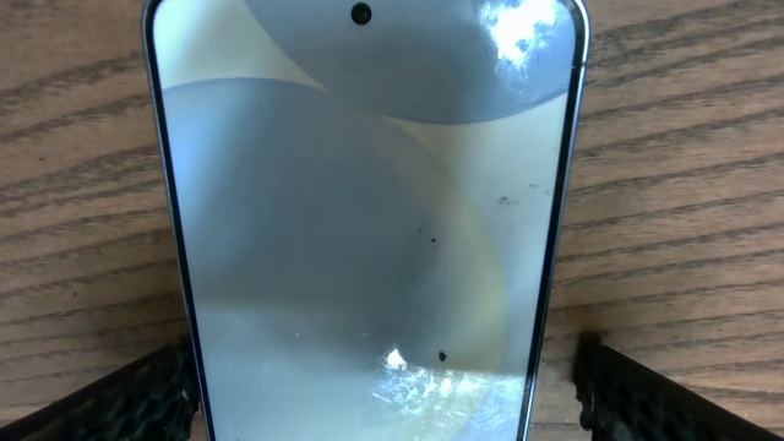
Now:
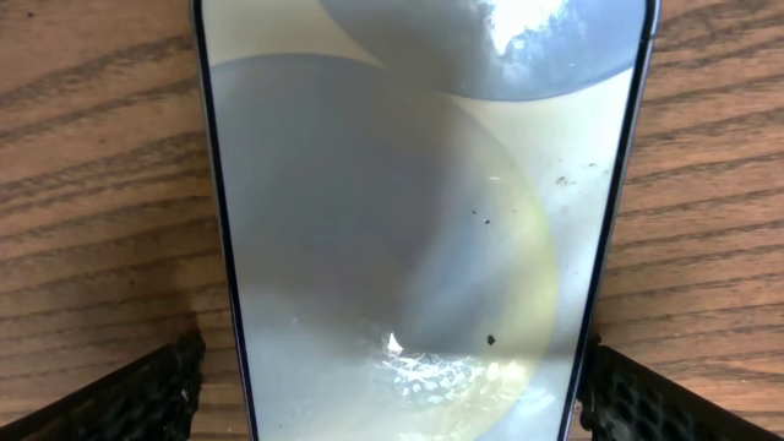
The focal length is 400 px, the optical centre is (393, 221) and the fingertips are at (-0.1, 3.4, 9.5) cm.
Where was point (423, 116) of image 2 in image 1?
[365, 138]
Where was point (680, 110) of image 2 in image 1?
[599, 128]
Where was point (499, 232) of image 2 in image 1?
[446, 249]
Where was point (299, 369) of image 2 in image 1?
[262, 383]
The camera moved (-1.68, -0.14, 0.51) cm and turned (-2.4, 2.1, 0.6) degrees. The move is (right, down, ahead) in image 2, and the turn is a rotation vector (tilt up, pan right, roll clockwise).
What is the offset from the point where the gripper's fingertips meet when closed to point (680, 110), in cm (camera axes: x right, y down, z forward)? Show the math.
Same point in image 1: (599, 128)
Lens distortion: small
With the camera's turn undone = (599, 128) rotated by (2.4, -2.1, -0.6) degrees = (582, 110)
Disparity in x = 582 - 680 = -98 px
Pixels from centre = 582 - 393 = 189 px
Depth = (focal length * move right - pixels from centre * move ahead) / disparity = (400 * (-1.68) - 189 * 0.51) / (-98) = (-672 - 96.39) / (-98) = -768.39 / (-98) = 7.8 cm
Right of the camera = (x - centre x) * depth / focal length = (680 - 393) * 7.8 / 400 = 5.6 cm
Down from the camera = (y - centre y) * depth / focal length = (110 - 221) * 7.8 / 400 = -2.2 cm
From the fingertips = (right, down, depth) - fingertips = (5.6, -2.2, 7.8) - (-0.1, 3.4, 9.5) = (5.7, -5.6, -1.7) cm
Between the fingers? no
